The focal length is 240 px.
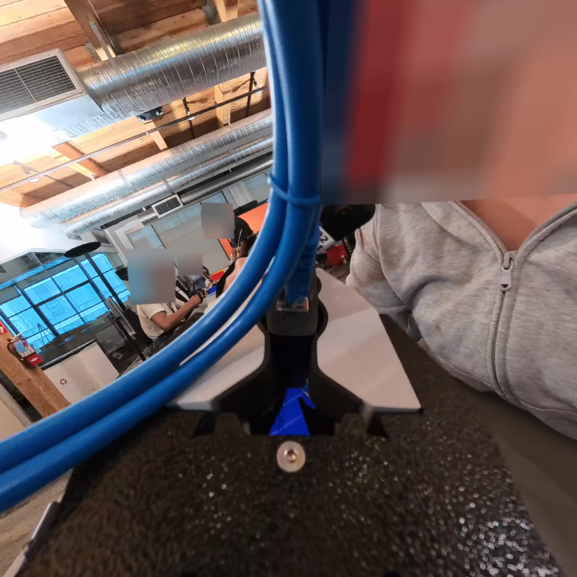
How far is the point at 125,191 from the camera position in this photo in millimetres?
4263

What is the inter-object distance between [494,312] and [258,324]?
0.251 meters

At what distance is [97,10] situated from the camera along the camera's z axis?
2.176 m

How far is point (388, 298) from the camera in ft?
1.232

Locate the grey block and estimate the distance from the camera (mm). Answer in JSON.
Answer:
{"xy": [291, 325], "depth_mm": 89}

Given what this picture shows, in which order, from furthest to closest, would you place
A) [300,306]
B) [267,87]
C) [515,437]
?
[267,87] > [515,437] > [300,306]

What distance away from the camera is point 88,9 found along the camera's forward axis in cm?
184.7

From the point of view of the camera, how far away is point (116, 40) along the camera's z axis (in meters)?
2.499

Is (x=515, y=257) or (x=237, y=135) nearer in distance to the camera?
(x=515, y=257)

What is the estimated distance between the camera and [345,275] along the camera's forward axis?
11.658 ft

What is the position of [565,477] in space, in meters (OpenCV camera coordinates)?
(0.229, 0.157, 0.200)

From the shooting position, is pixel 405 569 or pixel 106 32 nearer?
pixel 405 569

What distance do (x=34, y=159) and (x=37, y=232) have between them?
1163mm

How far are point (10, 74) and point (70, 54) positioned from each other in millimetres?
1032

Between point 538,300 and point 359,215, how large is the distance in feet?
0.523

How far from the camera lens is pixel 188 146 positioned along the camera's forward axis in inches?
167.31

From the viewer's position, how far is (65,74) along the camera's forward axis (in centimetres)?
182.3

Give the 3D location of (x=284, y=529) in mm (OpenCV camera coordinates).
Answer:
(-1, 40, 41)
